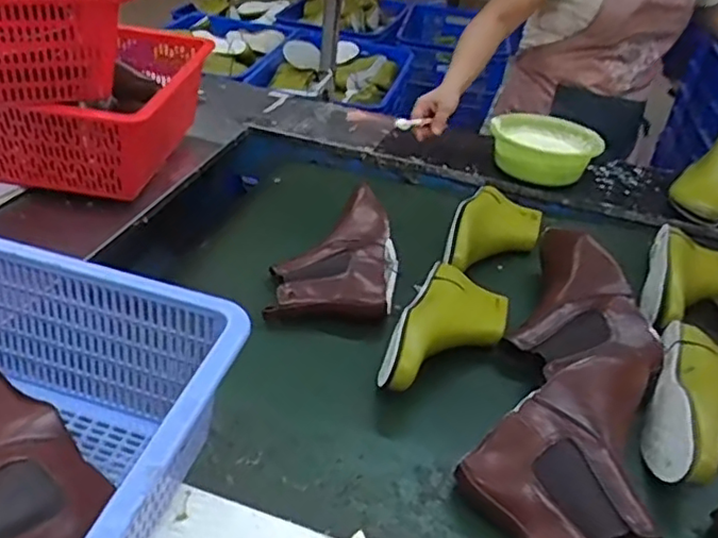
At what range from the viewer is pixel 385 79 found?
2057 mm

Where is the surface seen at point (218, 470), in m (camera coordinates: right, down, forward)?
(-0.140, 0.201, 0.656)

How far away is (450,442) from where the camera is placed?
27.85 inches

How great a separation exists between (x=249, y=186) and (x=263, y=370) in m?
0.51

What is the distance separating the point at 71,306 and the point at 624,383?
56.2cm

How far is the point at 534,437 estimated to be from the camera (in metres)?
0.64

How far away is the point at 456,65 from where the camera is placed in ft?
3.96

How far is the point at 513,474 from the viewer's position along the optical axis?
0.61 meters

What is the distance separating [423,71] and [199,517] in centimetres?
215.4

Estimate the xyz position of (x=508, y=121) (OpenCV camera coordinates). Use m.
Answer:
(0.271, -0.266, 1.211)

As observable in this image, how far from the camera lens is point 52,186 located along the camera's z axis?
0.94 meters

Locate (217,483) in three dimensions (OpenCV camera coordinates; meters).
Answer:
(-0.138, 0.208, 0.642)

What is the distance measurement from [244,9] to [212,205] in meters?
1.76

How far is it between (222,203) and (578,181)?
0.65 meters

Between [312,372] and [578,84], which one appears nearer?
[312,372]

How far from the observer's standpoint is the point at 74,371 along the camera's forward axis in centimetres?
62.1

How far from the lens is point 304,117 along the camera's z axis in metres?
1.31

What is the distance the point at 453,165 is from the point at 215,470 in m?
0.73

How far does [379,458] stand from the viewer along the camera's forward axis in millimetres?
685

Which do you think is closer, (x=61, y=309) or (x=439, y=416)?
(x=61, y=309)

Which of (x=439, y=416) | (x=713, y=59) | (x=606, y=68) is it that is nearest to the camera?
(x=439, y=416)

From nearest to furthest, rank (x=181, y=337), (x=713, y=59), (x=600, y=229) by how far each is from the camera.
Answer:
(x=181, y=337) → (x=600, y=229) → (x=713, y=59)

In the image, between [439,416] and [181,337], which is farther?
[439,416]
